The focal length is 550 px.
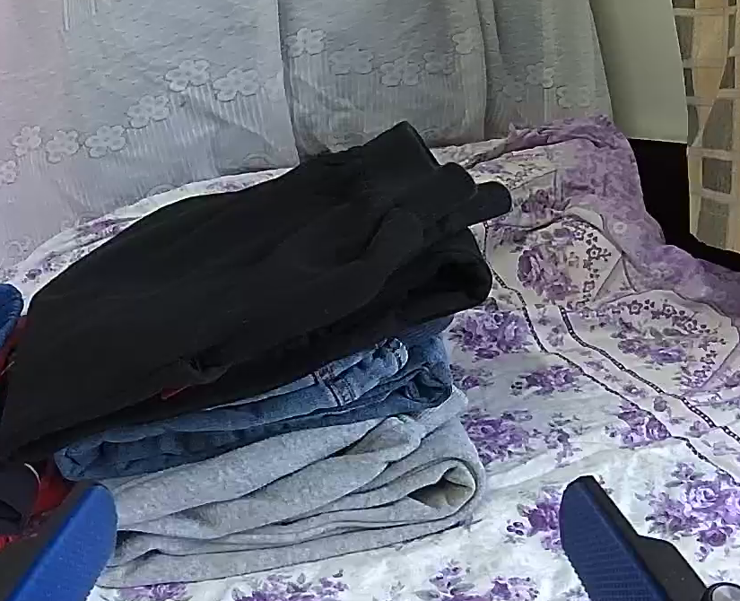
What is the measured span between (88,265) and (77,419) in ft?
0.437

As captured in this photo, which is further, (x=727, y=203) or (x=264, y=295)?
(x=727, y=203)

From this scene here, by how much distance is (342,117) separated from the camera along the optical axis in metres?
0.649

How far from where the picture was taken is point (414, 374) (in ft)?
0.977

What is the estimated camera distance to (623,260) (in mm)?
527

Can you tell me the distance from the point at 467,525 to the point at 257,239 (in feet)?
0.640

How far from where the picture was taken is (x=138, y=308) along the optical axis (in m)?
0.255

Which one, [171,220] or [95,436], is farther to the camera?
[171,220]

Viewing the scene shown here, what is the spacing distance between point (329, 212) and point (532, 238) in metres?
0.366

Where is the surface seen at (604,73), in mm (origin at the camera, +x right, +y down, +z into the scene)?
(344, -333, 704)

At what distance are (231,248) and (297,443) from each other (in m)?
0.111

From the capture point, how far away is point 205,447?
0.275 m

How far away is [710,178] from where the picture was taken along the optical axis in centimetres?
40.9

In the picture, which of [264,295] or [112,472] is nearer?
[264,295]

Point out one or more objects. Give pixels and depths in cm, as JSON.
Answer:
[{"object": "grey pants", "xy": [300, 491], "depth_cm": 27.7}]

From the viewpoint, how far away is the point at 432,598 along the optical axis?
23.7cm

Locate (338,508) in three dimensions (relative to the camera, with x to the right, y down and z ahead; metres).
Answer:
(-0.016, 0.112, 0.283)

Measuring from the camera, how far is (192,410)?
254 millimetres
